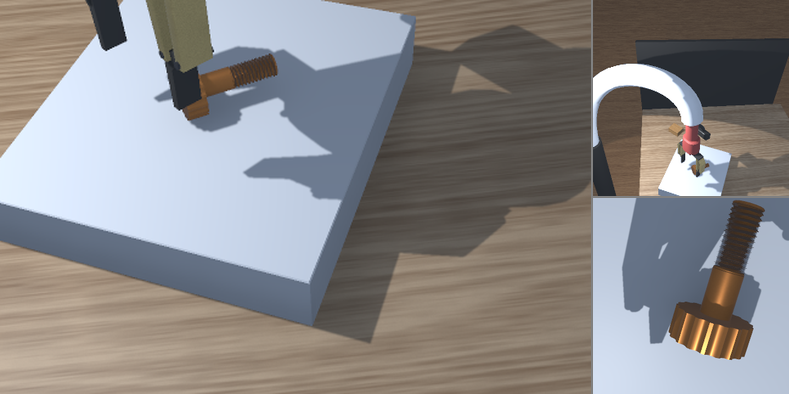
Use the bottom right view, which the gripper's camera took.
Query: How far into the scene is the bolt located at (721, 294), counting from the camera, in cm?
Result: 14.3 cm.
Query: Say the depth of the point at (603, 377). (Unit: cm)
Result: 17.5 cm.
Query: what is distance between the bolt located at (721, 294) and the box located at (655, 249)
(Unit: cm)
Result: 4.5 cm.
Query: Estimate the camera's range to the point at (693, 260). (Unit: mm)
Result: 166 mm.
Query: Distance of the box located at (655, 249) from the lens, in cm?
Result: 16.4 cm.
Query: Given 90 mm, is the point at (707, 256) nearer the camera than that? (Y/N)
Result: N.
